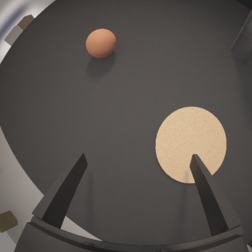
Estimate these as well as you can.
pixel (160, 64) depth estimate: 15 cm
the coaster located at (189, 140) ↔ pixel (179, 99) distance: 5 cm
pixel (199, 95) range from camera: 13 cm
